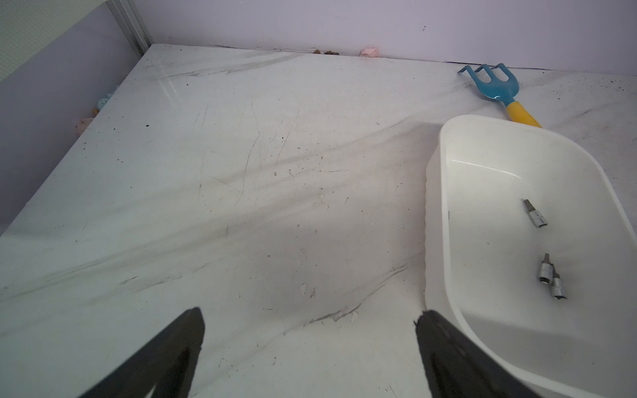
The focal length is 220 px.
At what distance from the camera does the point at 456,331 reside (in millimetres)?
78

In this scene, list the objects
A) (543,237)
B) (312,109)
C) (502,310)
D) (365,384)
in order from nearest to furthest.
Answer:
1. (365,384)
2. (502,310)
3. (543,237)
4. (312,109)

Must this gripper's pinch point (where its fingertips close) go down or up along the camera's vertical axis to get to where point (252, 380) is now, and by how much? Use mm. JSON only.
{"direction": "down", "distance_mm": 99}

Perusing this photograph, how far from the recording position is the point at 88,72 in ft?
1.217

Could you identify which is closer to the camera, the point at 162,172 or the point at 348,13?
the point at 162,172

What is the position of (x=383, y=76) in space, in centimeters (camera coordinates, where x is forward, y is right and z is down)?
(41.4, 12.9, -20.8)

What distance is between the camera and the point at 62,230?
0.257m

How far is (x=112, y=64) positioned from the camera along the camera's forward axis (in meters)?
0.414

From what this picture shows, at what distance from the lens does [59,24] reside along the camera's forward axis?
0.219 m

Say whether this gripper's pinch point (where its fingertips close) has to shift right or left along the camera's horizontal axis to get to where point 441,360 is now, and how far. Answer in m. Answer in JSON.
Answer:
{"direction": "right", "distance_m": 0.047}

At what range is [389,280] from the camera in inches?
9.17

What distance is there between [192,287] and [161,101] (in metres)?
0.302

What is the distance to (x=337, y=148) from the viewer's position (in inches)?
12.73

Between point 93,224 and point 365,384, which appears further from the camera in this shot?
point 93,224

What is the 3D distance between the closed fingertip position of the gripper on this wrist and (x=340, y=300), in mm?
140

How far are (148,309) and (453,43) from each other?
0.589m

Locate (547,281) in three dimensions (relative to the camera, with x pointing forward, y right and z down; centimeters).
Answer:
(23.1, 24.2, 8.3)

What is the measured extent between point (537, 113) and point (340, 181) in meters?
0.363

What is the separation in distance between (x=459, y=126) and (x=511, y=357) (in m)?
0.226

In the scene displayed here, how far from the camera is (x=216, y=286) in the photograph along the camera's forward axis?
229 mm

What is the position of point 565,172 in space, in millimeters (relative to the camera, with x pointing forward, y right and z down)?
(257, 290, -25)

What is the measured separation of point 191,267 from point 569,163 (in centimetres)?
43.3

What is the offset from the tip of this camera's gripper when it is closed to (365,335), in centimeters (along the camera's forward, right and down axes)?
(11.4, 4.9, 7.2)

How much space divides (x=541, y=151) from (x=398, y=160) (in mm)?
161

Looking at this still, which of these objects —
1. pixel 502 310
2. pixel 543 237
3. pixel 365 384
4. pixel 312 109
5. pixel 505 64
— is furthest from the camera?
pixel 505 64

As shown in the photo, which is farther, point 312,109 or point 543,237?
point 312,109

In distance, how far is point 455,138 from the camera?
282 mm
